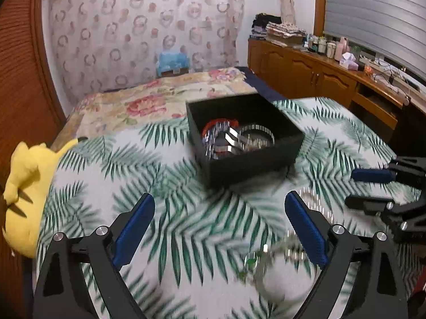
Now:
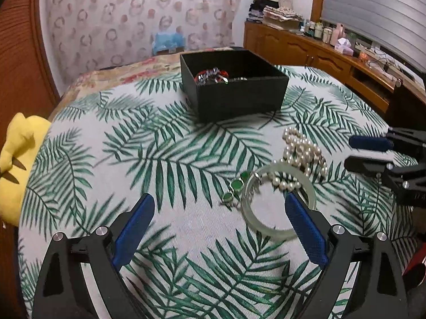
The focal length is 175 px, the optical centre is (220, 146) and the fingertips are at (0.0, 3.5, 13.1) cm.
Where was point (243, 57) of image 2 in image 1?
[252, 100]
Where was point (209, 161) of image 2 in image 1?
[224, 236]
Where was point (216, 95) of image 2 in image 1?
[228, 165]
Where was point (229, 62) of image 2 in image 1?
[238, 105]
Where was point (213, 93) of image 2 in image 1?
[225, 164]
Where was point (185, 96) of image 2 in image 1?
[193, 151]
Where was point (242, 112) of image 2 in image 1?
[255, 171]
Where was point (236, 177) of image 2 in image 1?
[250, 253]
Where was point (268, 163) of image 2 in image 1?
[282, 235]
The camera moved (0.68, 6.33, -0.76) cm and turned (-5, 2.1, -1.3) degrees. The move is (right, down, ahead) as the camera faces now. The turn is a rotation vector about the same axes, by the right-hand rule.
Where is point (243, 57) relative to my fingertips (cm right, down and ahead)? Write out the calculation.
Match in image 1: (252, 100)
Lens distortion: too large to triangulate
Estimated depth ≈ 29.2 cm
Right of the camera ≈ 4.3 cm
Down from the camera ≈ -16.5 cm
From the fingertips = (right, down, depth) − fingertips = (4.3, -16.5, 29.2) − (0.0, 3.5, 13.1) = (4.3, -20.0, 16.1) cm
Between the fingers? no
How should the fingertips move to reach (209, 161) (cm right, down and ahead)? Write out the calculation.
Match in image 1: (224, 236)
Lens distortion: too large to triangulate
Estimated depth ≈ 18.2 cm
Right of the camera = (x − centre x) × depth / focal length = (209 − 220) × 18.2 / 175 = -1.1 cm
Down from the camera = (y − centre y) × depth / focal length = (161 − 146) × 18.2 / 175 = 1.6 cm
From the fingertips = (right, down, depth) − fingertips = (-1.1, 1.6, 18.2) − (0.0, 3.5, 13.1) = (-1.1, -1.9, 5.1) cm
Between the fingers? no
